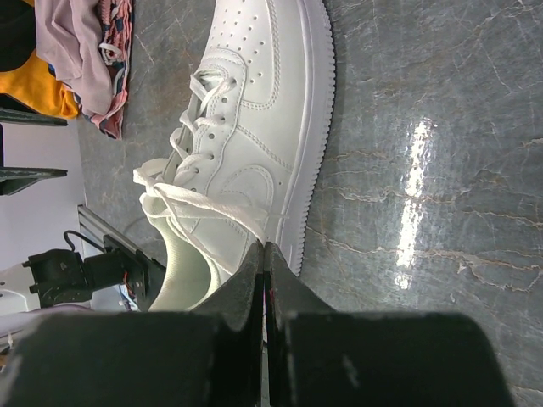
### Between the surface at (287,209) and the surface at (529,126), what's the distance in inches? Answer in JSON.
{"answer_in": 6.0}

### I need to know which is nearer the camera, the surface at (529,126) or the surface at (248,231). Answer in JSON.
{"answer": "surface at (529,126)"}

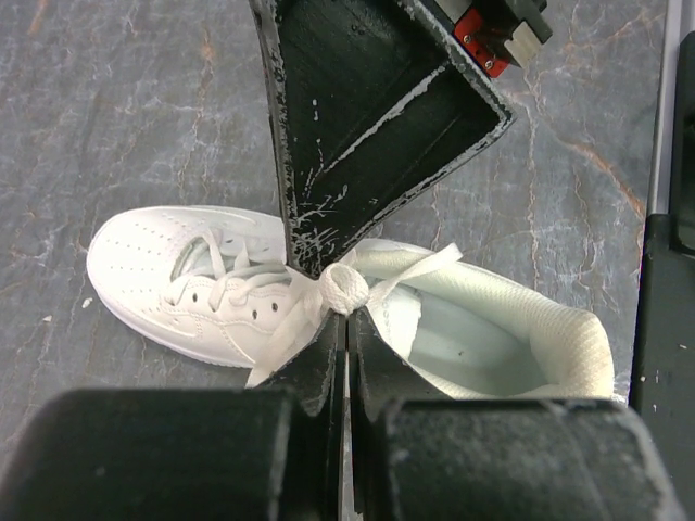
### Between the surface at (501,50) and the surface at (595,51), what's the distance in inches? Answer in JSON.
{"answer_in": 12.6}

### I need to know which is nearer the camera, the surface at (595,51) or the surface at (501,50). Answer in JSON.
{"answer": "surface at (501,50)"}

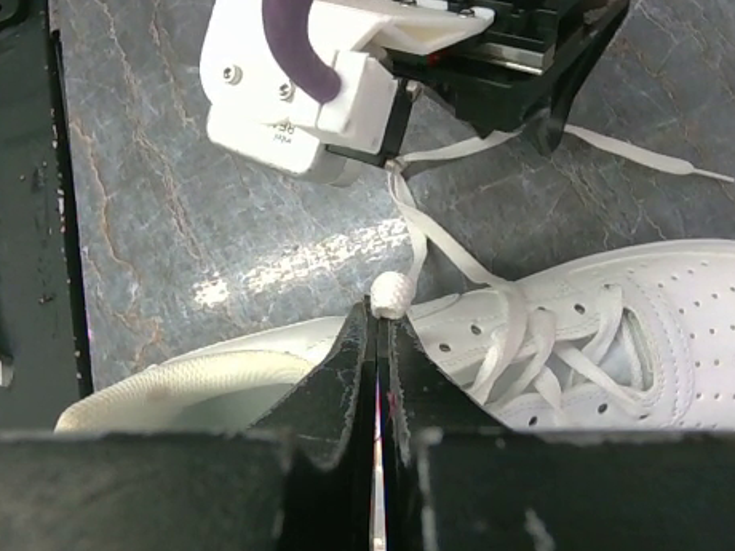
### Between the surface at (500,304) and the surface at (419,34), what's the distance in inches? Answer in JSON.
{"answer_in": 4.0}

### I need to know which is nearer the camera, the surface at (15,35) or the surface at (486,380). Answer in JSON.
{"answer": "surface at (486,380)"}

